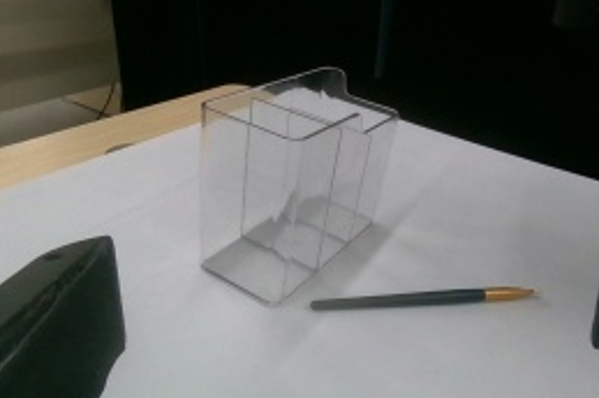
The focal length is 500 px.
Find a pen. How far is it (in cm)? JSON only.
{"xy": [479, 295], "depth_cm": 30.5}
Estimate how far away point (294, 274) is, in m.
0.28
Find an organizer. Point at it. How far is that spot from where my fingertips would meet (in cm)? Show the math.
Where the fingertips would meet: at (350, 255), depth ≈ 11.4 cm
Organizer: at (257, 146), depth ≈ 24.0 cm
Ahead = object depth - fingertip depth = 24.0 - 11.4 = 12.6 cm
Right of the fingertips ≈ -3.4 cm
Down from the fingertips ≈ -4.3 cm
Total distance = sqrt(ahead^2 + right^2 + down^2) = sqrt(12.6^2 + (-3.4)^2 + (-4.3)^2) = 13.7 cm
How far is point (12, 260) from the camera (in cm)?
28.6
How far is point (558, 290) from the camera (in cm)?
32.9
